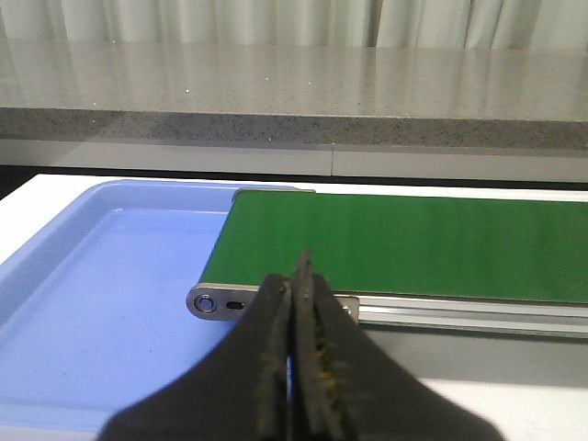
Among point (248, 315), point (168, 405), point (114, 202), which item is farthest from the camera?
point (114, 202)

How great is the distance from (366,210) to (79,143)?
426 mm

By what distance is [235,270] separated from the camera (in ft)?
1.05

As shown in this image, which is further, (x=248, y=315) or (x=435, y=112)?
(x=435, y=112)

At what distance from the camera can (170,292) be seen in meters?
0.40

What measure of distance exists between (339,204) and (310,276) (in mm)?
301

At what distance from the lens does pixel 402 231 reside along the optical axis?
14.66 inches

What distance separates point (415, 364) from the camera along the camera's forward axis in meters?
0.34

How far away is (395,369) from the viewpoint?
2.90 inches

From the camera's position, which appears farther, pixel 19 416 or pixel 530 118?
pixel 530 118

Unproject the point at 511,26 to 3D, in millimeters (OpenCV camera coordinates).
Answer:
(515, -414, 1080)

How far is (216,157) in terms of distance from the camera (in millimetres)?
623

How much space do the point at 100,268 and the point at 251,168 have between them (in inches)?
10.13

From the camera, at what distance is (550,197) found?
1.897ft

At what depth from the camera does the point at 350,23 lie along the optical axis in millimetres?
1101

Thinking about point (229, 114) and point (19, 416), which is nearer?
point (19, 416)

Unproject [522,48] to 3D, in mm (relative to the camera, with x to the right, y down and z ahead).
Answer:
(551, -368, 1100)

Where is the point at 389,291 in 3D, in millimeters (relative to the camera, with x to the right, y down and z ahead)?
(63, 61, 302)

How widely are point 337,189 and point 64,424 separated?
0.42m

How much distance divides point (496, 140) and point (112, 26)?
96.5 centimetres

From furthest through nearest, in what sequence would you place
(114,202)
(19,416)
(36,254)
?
(114,202) > (36,254) > (19,416)

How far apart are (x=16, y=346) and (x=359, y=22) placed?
3.270ft

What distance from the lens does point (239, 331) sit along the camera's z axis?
8.8 centimetres
